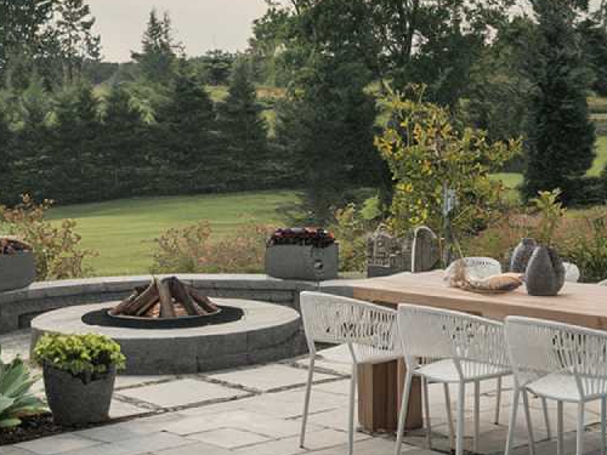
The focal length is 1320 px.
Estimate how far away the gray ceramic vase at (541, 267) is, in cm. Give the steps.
Endpoints: (544, 244), (544, 297)
Physical span: about 25.2 cm
Span in the image = 297 - 244 = 53 px
Distance = focal length * physical span / span in the image = 1320 * 25.2 / 53 = 627.6 cm
